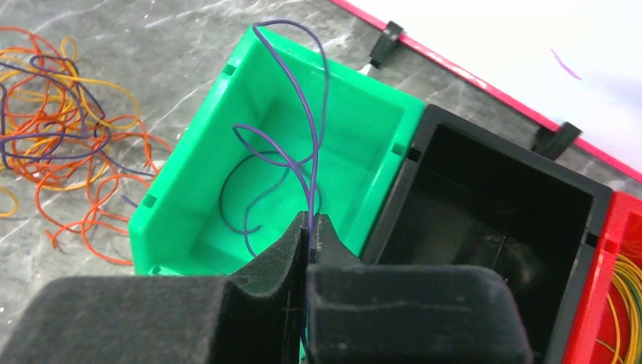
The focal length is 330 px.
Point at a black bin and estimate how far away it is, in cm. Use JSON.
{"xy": [489, 208], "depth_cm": 26.3}
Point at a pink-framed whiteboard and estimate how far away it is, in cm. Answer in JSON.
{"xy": [546, 52], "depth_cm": 23.1}
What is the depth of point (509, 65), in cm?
24.2
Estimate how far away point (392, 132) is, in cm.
21.2
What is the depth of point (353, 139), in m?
0.263
